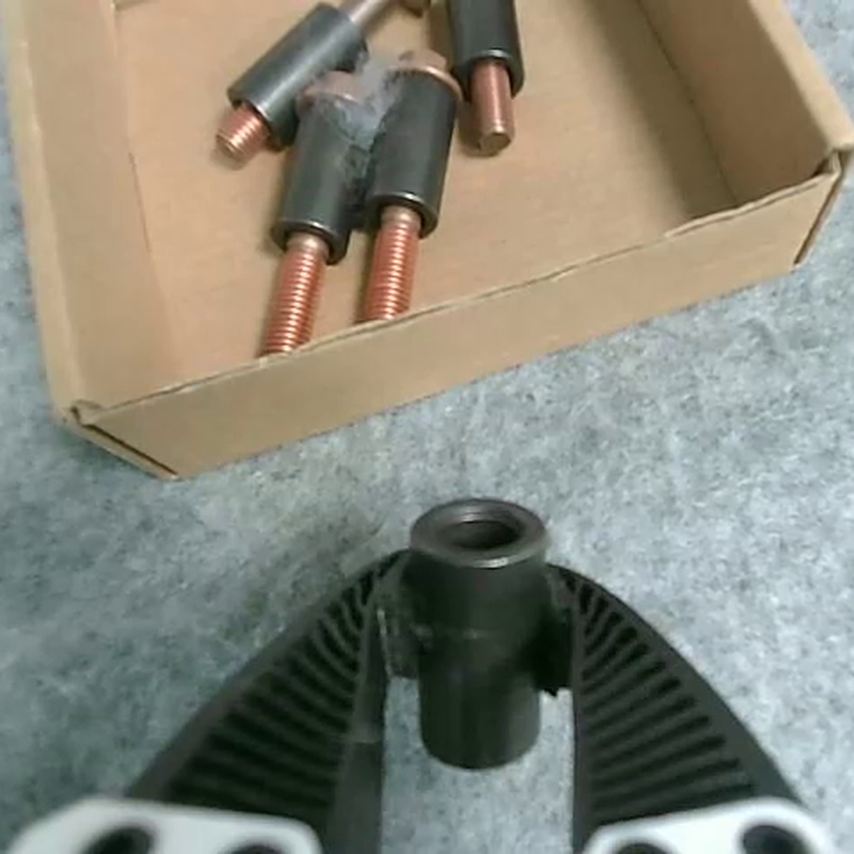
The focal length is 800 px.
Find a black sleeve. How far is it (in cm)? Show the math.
Pixel: (477, 659)
Endpoints: (477, 499), (477, 769)
Span in the image = 769 - 499 = 270 px
Actual span ≈ 4.0 cm
Depth = focal length * actual span / span in the image = 800 * 4.0 / 270 = 11.9 cm
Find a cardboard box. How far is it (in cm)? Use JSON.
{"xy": [465, 365], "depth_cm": 17.0}
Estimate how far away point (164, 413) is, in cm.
14.7
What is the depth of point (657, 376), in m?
0.174
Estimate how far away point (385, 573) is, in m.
0.120
